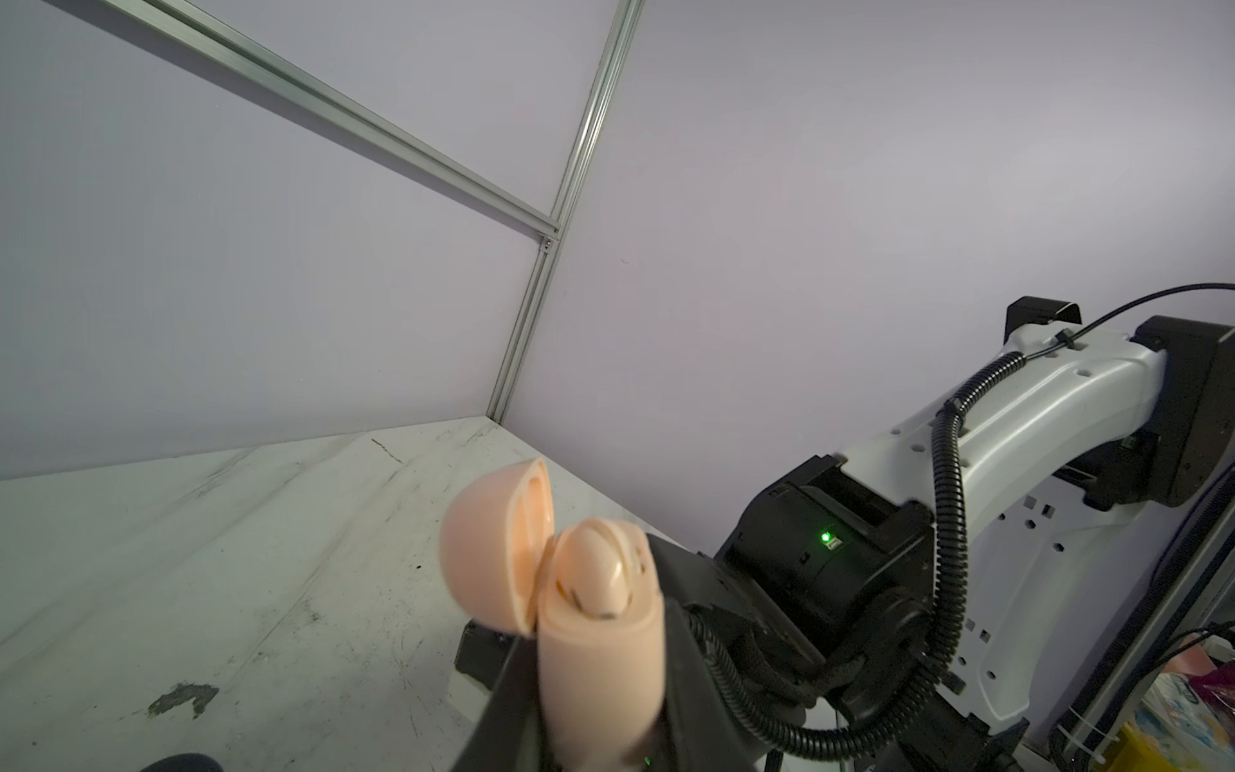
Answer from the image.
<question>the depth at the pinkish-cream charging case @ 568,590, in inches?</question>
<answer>2.9 inches</answer>
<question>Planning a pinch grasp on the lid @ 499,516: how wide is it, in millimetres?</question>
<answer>19 millimetres</answer>
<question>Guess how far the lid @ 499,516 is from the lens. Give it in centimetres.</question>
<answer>7.7 centimetres</answer>
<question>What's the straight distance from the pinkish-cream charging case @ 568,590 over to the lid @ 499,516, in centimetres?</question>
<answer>1.7 centimetres</answer>
